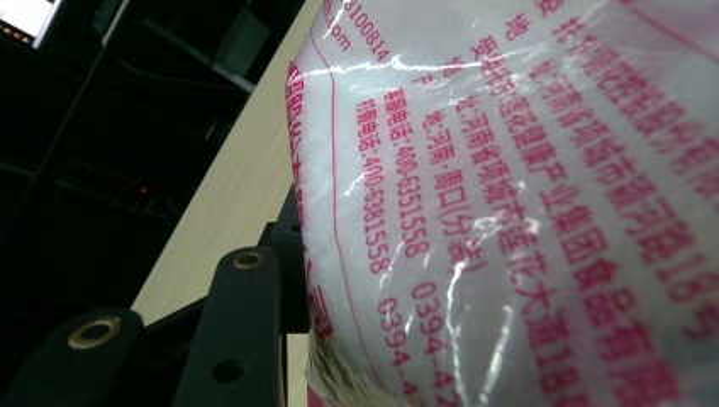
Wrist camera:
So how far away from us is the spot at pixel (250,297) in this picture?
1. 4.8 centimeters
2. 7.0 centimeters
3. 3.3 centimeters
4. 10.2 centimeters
2
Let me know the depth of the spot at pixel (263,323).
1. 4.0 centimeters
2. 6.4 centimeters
2
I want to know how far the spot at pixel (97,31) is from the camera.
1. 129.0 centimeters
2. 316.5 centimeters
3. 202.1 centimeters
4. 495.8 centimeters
1
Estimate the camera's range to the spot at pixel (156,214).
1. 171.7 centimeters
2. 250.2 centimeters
1
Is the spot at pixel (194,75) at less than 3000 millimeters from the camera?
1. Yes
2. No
1
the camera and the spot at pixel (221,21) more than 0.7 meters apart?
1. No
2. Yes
2
